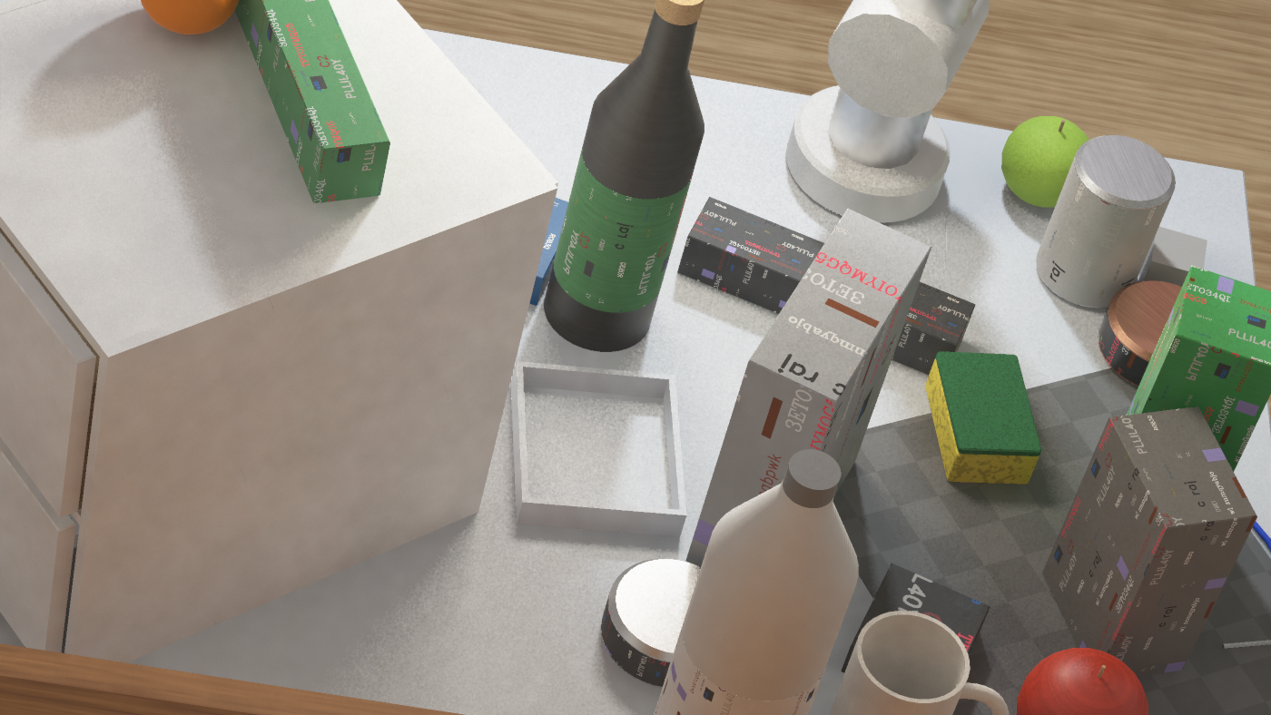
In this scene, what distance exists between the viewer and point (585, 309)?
2429mm

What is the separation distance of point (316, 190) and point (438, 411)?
0.690 ft

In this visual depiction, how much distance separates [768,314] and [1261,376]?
38.9 cm

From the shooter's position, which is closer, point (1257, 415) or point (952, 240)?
point (1257, 415)

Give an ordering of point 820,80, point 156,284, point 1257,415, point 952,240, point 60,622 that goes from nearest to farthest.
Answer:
point 156,284 → point 60,622 → point 1257,415 → point 952,240 → point 820,80

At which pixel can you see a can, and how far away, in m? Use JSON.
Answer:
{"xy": [1105, 220], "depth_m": 2.511}

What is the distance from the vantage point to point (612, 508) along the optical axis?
233.0 cm

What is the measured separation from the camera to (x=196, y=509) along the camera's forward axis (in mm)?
2125

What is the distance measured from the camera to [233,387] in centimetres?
205.8

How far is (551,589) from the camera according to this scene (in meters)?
2.303

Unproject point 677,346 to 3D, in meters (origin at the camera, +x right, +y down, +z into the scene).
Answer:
(0.029, -0.008, 2.473)

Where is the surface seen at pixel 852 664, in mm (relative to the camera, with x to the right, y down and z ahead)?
(132, 188, 2179)

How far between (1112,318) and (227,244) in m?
0.753

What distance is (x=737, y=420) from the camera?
221.5cm

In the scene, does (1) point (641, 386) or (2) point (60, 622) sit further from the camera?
(1) point (641, 386)

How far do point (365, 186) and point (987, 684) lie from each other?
1.812 feet

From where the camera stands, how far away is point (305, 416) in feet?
6.975

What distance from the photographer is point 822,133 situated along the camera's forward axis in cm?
259.8

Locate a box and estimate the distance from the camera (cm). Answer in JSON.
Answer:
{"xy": [1149, 540], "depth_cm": 224.3}
